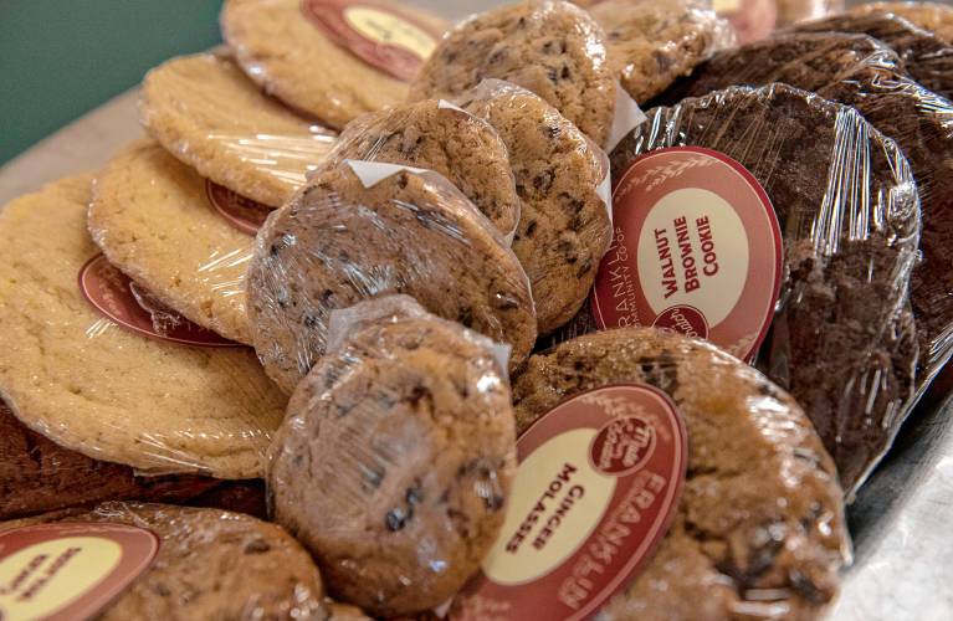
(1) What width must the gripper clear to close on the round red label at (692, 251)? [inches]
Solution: about 2.2 inches
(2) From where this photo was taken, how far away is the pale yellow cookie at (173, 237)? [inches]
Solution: about 16.5 inches
